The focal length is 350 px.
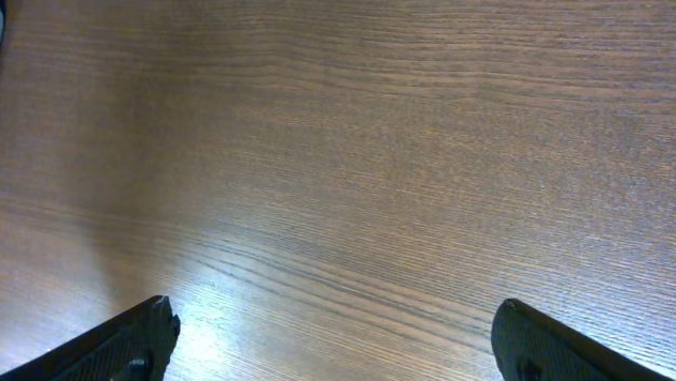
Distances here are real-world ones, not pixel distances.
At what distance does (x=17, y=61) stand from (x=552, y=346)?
0.527 metres

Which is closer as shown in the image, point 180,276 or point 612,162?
point 612,162

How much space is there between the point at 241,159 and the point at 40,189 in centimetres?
26.3

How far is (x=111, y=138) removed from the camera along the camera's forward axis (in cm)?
33.4

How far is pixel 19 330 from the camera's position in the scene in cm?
40.3

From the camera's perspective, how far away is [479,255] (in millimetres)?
232

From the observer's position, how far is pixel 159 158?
31.6cm

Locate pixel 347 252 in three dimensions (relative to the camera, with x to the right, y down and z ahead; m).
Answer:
(0.007, 0.046, 0.262)

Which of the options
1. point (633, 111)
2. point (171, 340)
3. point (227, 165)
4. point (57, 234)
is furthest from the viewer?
point (57, 234)

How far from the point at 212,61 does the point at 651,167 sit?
0.315 meters

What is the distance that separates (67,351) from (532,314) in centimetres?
9.6

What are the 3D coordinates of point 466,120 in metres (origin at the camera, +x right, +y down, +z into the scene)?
(0.085, -0.046, 0.229)

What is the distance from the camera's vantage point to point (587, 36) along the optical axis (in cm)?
20.4

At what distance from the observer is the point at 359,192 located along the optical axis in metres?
0.256

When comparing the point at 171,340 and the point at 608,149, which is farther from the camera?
the point at 608,149

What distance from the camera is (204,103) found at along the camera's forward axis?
11.64 inches

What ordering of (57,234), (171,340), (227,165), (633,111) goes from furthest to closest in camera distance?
(57,234), (227,165), (633,111), (171,340)

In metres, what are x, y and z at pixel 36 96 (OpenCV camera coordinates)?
(-0.325, -0.101, 0.366)

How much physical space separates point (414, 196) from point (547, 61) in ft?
0.381

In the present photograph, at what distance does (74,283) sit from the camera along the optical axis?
0.366 meters

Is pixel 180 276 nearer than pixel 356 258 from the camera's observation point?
No

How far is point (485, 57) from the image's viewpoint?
0.731 feet

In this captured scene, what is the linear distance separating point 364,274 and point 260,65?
182 millimetres
